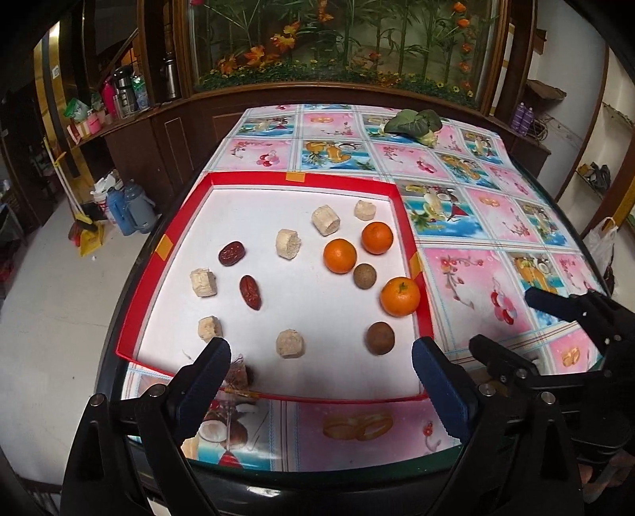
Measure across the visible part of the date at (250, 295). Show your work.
Physical span ≈ 3.2 cm
Edges: (244, 275), (256, 310)
Span in pixels = √((256 - 244)² + (310 - 275)²) = 37 px
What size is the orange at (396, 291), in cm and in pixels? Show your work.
Physical span ≈ 3.3 cm
Edges: (391, 279), (408, 314)
Span in pixels = √((408 - 391)² + (314 - 279)²) = 39 px
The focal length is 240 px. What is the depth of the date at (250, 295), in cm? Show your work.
Depth = focal length · physical span / span in pixels = 240 · 3.2 / 37 = 20.8 cm
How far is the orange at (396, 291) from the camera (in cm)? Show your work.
Depth = focal length · physical span / span in pixels = 240 · 3.3 / 39 = 20.3 cm
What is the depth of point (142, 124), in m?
0.885
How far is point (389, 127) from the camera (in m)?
0.473
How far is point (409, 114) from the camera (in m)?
0.462
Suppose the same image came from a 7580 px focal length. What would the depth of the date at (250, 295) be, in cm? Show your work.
Depth = focal length · physical span / span in pixels = 7580 · 3.2 / 37 = 655.6 cm
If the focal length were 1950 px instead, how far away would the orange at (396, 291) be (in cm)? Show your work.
Depth = focal length · physical span / span in pixels = 1950 · 3.3 / 39 = 165.0 cm
